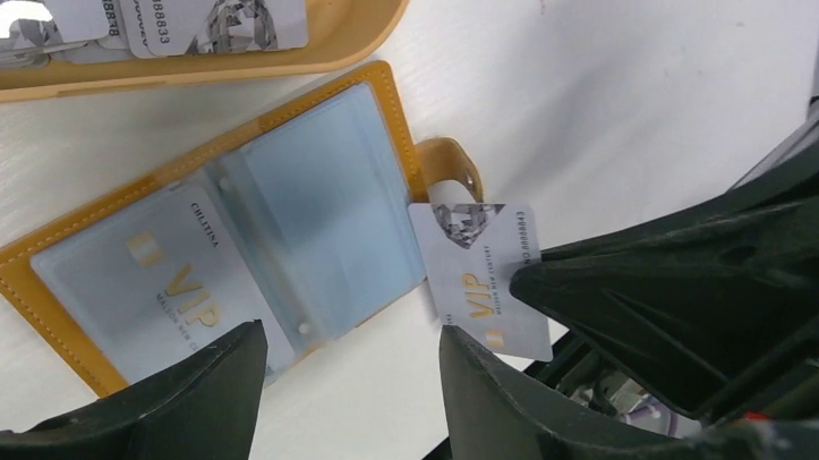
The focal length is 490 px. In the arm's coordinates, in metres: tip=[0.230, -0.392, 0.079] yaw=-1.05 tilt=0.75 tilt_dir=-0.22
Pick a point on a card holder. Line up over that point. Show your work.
Card holder: pixel (261, 232)
Going straight down, the gripper lands at: (280, 273)
Offset right in the image ≈ -0.007 m
Offset up in the image ≈ 0.019 m
Image right, in the arm's axes = (cos(yaw), sin(yaw)) = (cos(-1.05), sin(-1.05)) = (0.498, -0.867)
Image up, in the arm's axes = (-sin(yaw), cos(yaw)) = (0.867, 0.498)
Move = offset right × image right + offset up × image up = -0.007 × (0.498, -0.867) + 0.019 × (0.867, 0.498) = (0.013, 0.016) m
Goal = tip + move = (0.230, -0.392) + (0.013, 0.016) = (0.243, -0.376) m
Distance to move = √(0.013² + 0.016²) = 0.021 m
Lined up already (within 0.02 m)? 0.021 ≥ 0.02, so no
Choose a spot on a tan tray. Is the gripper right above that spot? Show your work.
Tan tray: pixel (350, 23)
Going straight down, the gripper lands at: (280, 273)
Offset right in the image ≈ 0.028 m
Offset up in the image ≈ 0.091 m
Image right, in the arm's axes = (cos(yaw), sin(yaw)) = (cos(-1.05), sin(-1.05)) = (0.498, -0.867)
Image up, in the arm's axes = (-sin(yaw), cos(yaw)) = (0.867, 0.498)
Move = offset right × image right + offset up × image up = 0.028 × (0.498, -0.867) + 0.091 × (0.867, 0.498) = (0.093, 0.021) m
Goal = tip + move = (0.230, -0.392) + (0.093, 0.021) = (0.323, -0.371) m
Distance to move = √(0.093² + 0.021²) = 0.095 m
Lined up (within 0.02 m)? 0.095 ≥ 0.02, so no
